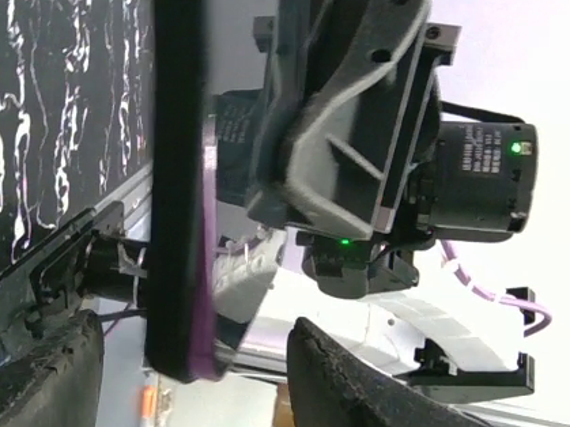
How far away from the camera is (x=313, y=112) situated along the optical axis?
0.589ft

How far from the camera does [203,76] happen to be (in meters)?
0.106

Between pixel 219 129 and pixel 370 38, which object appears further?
pixel 370 38

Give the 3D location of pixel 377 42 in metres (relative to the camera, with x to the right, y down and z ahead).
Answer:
(0.033, -0.062, 0.225)

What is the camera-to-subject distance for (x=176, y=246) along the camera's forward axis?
120 mm

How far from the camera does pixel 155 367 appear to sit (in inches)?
5.37

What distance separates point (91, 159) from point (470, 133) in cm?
36.5

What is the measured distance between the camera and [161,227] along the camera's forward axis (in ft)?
0.388

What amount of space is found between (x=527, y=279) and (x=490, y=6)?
35.2 centimetres

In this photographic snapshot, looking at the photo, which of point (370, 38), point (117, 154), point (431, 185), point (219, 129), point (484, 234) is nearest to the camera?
point (219, 129)

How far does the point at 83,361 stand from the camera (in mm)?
108

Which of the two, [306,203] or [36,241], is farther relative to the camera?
[36,241]

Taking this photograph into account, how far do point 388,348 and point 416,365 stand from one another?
0.031 meters

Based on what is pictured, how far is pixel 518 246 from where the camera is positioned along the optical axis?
0.805m

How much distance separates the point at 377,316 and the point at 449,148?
0.273 meters

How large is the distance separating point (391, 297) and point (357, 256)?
9.7 centimetres

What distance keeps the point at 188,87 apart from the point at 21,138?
349mm

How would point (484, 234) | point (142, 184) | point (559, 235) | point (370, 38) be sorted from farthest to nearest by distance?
point (559, 235)
point (142, 184)
point (484, 234)
point (370, 38)

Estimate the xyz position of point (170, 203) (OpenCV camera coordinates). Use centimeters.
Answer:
(-2.3, -0.2, 11.6)

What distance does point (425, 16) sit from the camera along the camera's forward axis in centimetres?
24.4

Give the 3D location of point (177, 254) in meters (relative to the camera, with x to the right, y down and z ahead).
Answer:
(-0.023, 0.009, 0.120)

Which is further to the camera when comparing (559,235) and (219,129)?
(559,235)

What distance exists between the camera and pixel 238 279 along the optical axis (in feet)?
0.492
